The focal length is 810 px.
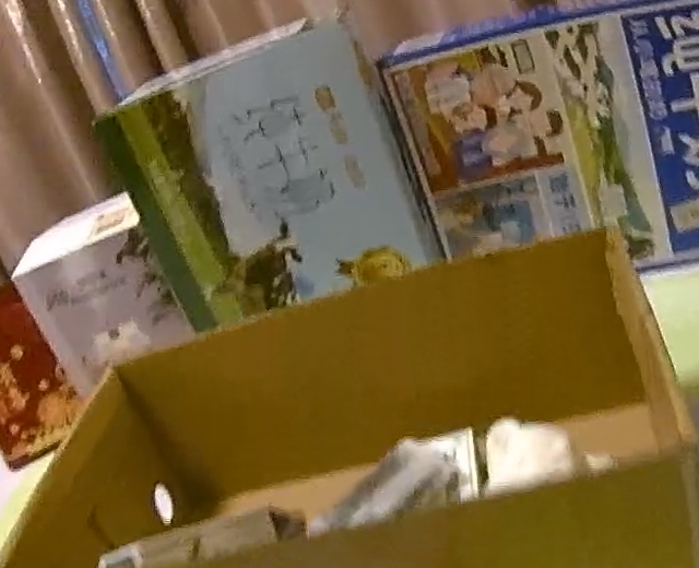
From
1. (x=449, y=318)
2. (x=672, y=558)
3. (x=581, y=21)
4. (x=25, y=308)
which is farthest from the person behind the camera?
(x=25, y=308)

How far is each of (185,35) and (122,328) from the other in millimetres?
1000

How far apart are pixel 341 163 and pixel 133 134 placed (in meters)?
0.161

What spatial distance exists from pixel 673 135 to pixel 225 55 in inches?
13.76

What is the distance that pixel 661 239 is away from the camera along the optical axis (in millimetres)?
640

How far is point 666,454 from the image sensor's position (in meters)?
0.267

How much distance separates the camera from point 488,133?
2.082 ft

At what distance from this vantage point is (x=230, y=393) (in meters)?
0.534

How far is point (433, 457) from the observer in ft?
1.466

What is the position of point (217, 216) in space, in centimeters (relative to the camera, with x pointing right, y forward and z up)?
(-10.4, 64.2, 5.5)

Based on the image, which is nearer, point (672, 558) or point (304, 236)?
point (672, 558)

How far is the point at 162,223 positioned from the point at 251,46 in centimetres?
15.5

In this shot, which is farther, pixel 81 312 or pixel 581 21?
pixel 81 312

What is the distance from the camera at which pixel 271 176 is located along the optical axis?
62.6 cm

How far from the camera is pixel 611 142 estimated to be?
2.018 ft

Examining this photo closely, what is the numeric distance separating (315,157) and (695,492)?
41.4 cm

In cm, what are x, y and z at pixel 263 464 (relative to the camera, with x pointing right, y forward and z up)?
(-6.1, 55.8, -12.4)

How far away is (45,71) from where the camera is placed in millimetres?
1545

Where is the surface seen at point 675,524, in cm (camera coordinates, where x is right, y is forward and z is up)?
(12.2, 27.9, -8.7)

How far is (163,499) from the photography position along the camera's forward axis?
21.61 inches

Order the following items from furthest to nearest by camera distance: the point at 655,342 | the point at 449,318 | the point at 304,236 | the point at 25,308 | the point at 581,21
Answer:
the point at 25,308
the point at 304,236
the point at 581,21
the point at 449,318
the point at 655,342

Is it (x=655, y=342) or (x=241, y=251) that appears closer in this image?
(x=655, y=342)

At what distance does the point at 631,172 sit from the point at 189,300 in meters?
0.372
